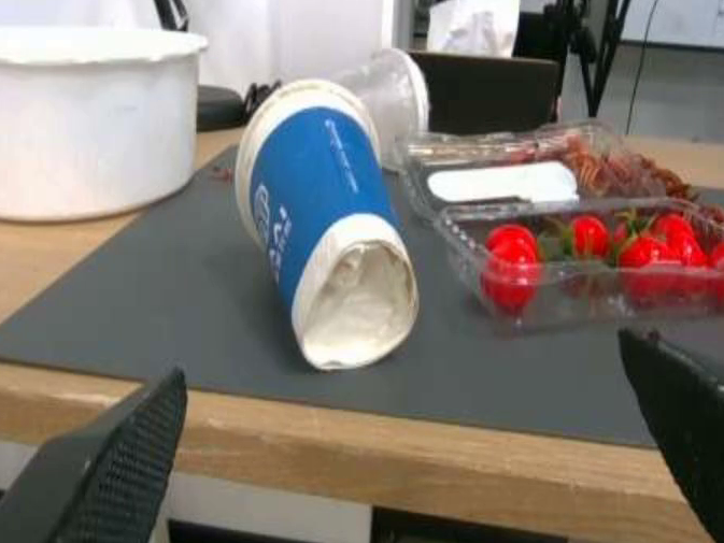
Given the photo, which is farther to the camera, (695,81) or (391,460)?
(695,81)

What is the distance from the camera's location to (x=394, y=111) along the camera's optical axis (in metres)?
0.496

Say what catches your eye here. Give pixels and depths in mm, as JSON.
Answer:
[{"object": "paper cup", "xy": [324, 229], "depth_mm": 234}]

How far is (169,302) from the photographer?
0.301m

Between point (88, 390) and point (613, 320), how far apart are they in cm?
27.7

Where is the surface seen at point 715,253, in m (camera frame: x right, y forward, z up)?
(0.218, 0.321, 0.008)

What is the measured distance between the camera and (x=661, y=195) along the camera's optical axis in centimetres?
39.7

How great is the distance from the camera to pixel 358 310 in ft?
0.801

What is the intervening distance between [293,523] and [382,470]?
99.9 centimetres

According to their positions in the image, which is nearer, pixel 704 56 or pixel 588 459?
pixel 588 459

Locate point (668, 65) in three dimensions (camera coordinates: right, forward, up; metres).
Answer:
(1.389, 2.409, 0.699)

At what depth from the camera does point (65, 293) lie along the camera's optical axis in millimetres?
308

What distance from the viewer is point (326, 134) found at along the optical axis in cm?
27.4

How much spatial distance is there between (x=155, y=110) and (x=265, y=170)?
0.557 feet

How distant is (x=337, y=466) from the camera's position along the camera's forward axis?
8.27 inches

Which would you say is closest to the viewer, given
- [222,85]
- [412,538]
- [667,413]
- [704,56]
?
[667,413]

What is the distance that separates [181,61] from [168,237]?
4.18 inches

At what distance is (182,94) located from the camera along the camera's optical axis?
0.425 meters
